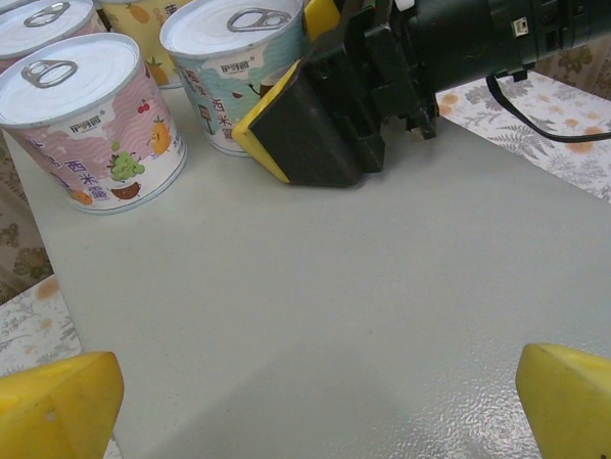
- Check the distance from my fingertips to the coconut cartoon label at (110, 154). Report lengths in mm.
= 151
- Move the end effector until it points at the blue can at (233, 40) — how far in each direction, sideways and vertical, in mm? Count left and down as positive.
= [38, -68]
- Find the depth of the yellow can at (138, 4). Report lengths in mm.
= 241
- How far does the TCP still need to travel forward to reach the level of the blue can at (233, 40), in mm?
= 133
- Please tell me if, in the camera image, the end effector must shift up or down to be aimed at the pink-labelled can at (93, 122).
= up
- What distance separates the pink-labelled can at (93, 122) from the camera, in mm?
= 175
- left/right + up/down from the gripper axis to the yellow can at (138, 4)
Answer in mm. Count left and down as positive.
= [108, -86]
